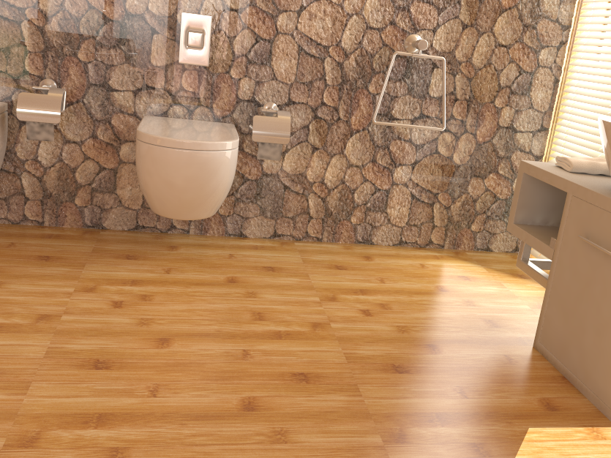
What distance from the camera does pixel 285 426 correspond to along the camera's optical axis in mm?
1571

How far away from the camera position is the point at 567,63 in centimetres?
289

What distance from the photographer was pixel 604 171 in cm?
214

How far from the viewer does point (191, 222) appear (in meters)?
2.84

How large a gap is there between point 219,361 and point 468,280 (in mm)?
1285

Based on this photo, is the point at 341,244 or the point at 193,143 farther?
the point at 341,244

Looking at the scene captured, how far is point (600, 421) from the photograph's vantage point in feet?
5.71

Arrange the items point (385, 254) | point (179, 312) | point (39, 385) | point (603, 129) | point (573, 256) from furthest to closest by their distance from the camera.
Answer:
point (385, 254)
point (179, 312)
point (573, 256)
point (603, 129)
point (39, 385)

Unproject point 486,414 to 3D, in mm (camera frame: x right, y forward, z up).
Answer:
(481, 1716, -491)

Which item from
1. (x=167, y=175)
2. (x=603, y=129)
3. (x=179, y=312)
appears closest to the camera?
(x=603, y=129)

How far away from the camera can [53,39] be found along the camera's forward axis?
253 centimetres

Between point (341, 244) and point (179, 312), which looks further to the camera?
point (341, 244)

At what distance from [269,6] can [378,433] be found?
5.80ft

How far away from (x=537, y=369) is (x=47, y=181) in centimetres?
200

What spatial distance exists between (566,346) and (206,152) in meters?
1.33

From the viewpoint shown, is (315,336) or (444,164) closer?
(315,336)

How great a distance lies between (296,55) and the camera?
2692mm

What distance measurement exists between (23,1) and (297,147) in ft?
3.94

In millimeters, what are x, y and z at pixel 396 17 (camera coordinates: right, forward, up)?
(386, 2708, 892)

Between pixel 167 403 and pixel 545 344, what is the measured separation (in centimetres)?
121

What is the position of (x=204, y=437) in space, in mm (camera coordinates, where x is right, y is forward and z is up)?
(-229, 1494, -474)

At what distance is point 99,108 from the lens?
2.63m

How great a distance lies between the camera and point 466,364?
6.48 feet
